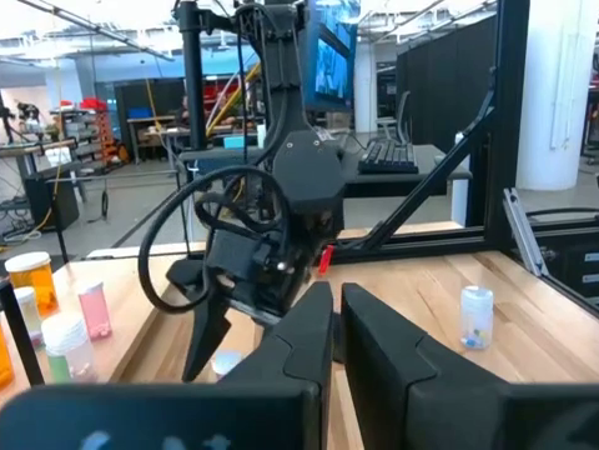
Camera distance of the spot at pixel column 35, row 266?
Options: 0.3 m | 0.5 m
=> 0.5 m
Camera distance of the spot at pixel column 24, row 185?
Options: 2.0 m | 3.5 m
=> 3.5 m
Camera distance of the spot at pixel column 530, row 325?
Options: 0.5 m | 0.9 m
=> 0.5 m
